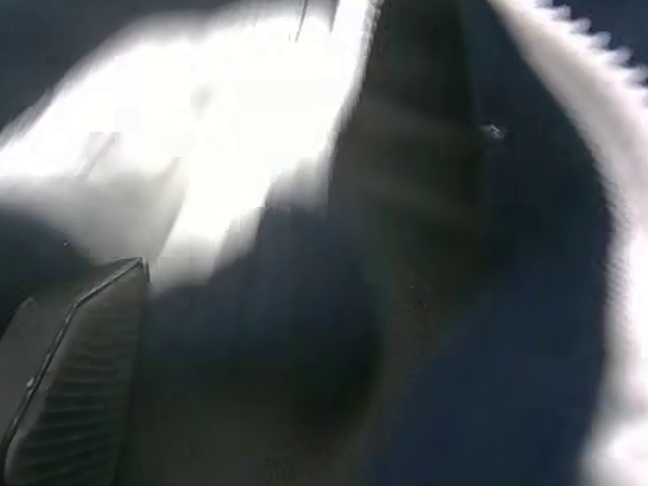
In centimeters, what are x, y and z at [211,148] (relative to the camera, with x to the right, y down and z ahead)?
(-2.0, -1.7, 11.1)

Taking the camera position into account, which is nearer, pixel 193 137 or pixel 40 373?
pixel 40 373

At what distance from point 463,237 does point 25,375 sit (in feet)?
0.215

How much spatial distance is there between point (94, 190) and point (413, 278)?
5.5 cm

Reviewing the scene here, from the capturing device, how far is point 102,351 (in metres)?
0.078

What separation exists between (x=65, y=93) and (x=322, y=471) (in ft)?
0.281

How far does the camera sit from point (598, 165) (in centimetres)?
8.1

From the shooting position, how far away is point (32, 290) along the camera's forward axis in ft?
0.297

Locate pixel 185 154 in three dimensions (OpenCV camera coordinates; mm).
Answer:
(-25, -16, 110)

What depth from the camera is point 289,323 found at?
92mm

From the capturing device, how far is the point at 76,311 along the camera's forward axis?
7.3 centimetres

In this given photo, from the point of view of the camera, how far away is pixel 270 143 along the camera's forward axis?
0.362 ft

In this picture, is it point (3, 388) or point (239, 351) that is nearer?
point (3, 388)

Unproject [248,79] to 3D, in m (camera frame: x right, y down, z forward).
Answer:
(-0.015, -0.032, 0.119)

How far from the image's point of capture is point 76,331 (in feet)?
0.233

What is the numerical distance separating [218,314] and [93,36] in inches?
2.75

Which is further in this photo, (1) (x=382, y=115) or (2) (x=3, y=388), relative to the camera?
(1) (x=382, y=115)

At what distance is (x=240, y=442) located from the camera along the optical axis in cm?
8.5

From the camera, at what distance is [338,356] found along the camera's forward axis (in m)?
0.089
